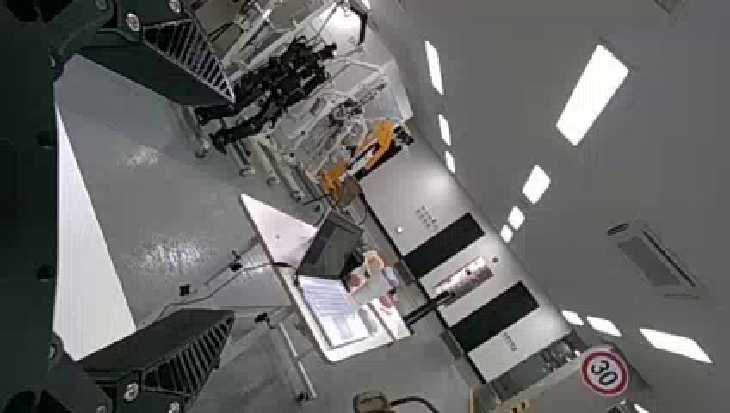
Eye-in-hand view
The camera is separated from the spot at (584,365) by 3.97 meters.
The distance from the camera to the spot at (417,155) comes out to 8.20 meters.
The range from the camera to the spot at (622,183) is 3.27 meters.
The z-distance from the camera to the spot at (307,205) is 4.79 meters.
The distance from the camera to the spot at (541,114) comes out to 3.77 meters.
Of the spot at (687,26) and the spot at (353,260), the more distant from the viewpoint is the spot at (687,26).
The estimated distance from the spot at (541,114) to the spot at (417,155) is 4.49 meters.
